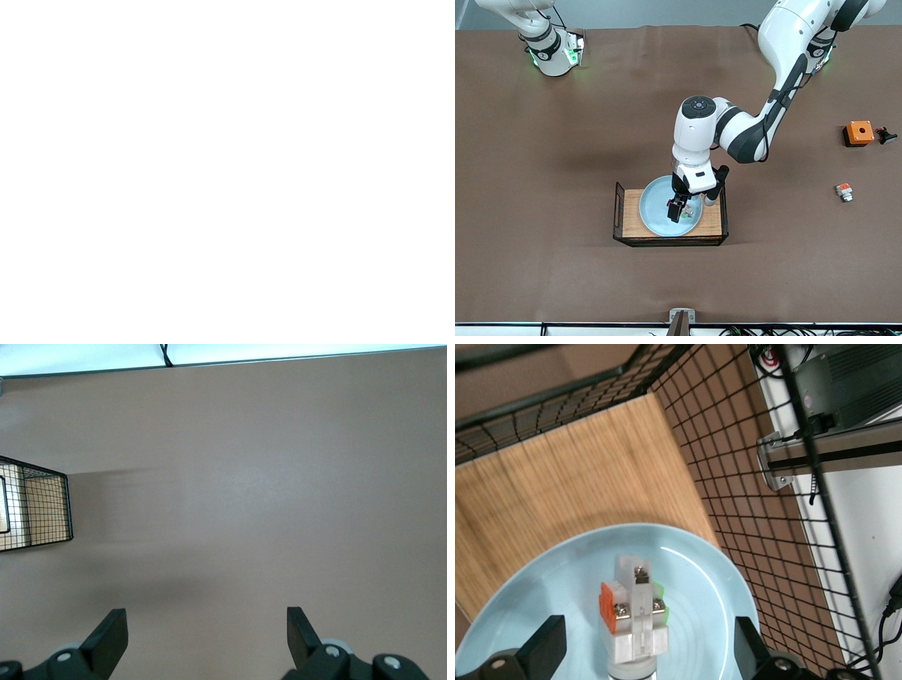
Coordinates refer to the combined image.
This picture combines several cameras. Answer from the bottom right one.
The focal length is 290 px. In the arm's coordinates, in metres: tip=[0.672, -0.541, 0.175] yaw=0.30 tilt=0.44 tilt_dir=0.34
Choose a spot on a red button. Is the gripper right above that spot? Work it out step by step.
Red button: pixel (607, 607)
Going straight down, the gripper lands at: (650, 632)
Gap right in the image ≈ -0.023 m
Gap up in the image ≈ 0.019 m
Image right, in the arm's axes = (cos(yaw), sin(yaw)) = (cos(0.30), sin(0.30)) = (0.955, 0.296)
Image up, in the arm's axes = (-sin(yaw), cos(yaw)) = (-0.296, 0.955)
Move = gap right × image right + gap up × image up = -0.023 × (0.955, 0.296) + 0.019 × (-0.296, 0.955) = (-0.028, 0.011) m
Goal = tip + move = (0.672, -0.541) + (-0.028, 0.011) = (0.644, -0.530) m
Length of the move = √((-0.028)² + 0.011²) = 0.030 m
Lined up (within 0.02 m)? 0.030 ≥ 0.02, so no
